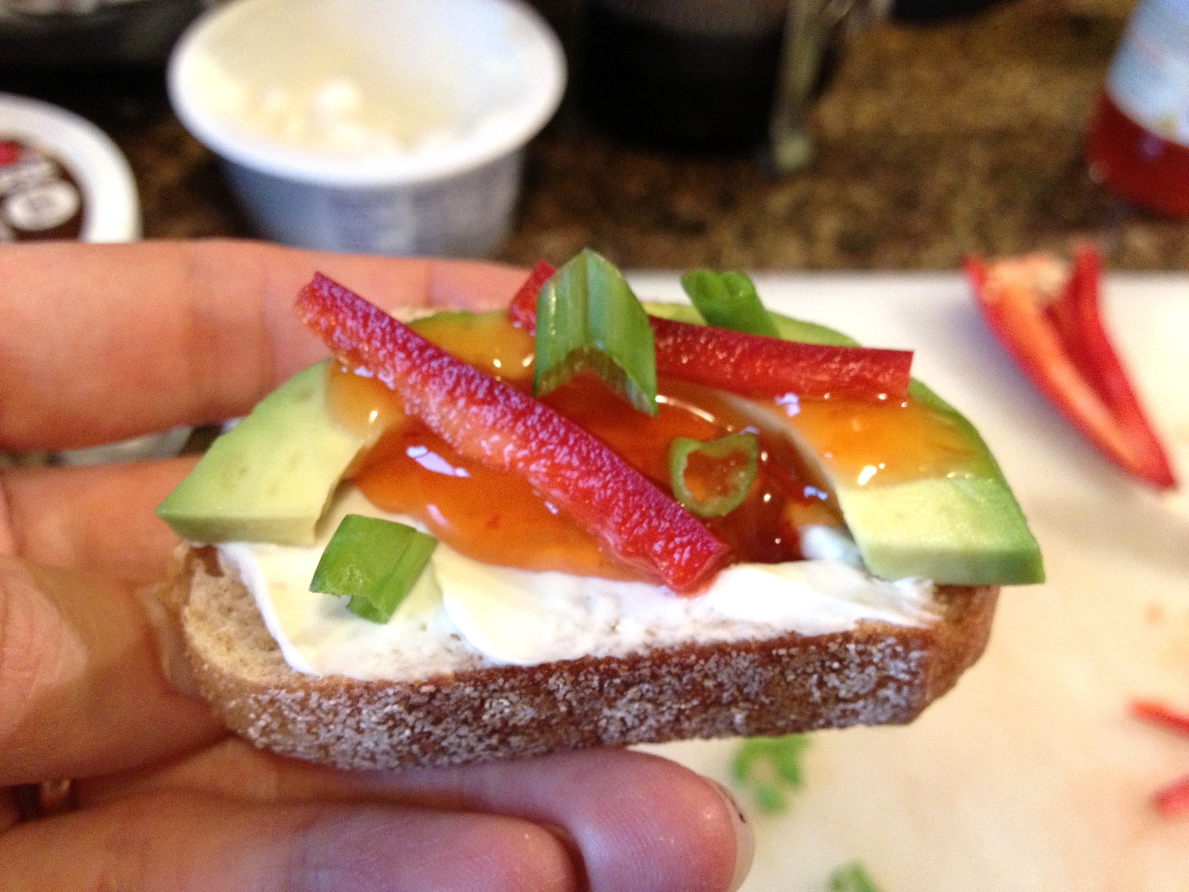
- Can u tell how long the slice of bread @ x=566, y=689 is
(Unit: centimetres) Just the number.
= 7.0
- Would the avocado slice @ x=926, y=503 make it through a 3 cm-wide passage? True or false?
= true
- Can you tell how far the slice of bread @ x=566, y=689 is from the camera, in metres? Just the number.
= 0.118
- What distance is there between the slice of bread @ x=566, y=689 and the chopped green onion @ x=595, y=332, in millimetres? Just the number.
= 32
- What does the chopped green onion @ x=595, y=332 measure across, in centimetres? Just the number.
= 1.1
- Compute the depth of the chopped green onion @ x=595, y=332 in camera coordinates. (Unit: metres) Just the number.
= 0.112
